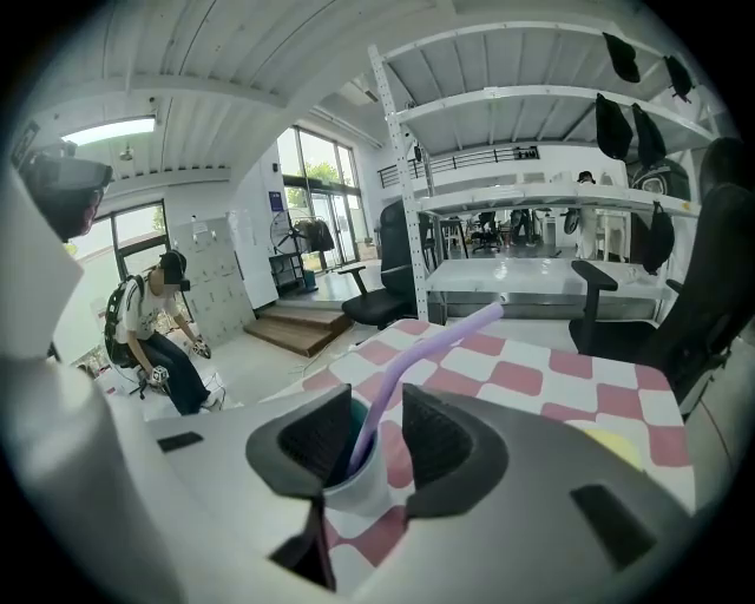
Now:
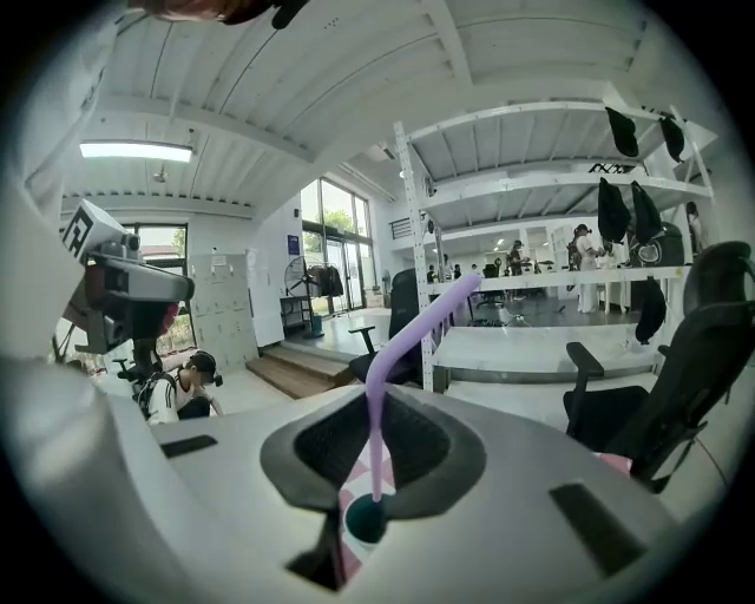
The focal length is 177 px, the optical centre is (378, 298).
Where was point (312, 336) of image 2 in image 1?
[306, 291]
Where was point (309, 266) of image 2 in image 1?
[295, 221]
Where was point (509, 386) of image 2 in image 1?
[509, 321]
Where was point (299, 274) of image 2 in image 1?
[284, 230]
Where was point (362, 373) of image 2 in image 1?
[357, 314]
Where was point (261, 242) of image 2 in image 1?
[241, 202]
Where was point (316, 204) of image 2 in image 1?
[296, 158]
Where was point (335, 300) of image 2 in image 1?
[327, 254]
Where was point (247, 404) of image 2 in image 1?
[247, 364]
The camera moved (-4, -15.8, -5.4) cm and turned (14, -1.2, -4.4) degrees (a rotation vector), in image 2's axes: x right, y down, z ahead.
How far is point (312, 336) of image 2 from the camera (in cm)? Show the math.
In image 1: (306, 291)
Lens distortion: small
With the camera's turn undone = (306, 291) rotated by (-14, 1.2, 4.4) degrees = (308, 329)
Parallax in y = 329 - 336 = -7 px, too small to triangulate
Depth ≈ 297.4 cm
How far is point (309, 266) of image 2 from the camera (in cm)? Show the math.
In image 1: (295, 221)
Lens distortion: too large to triangulate
Depth ≈ 402.9 cm
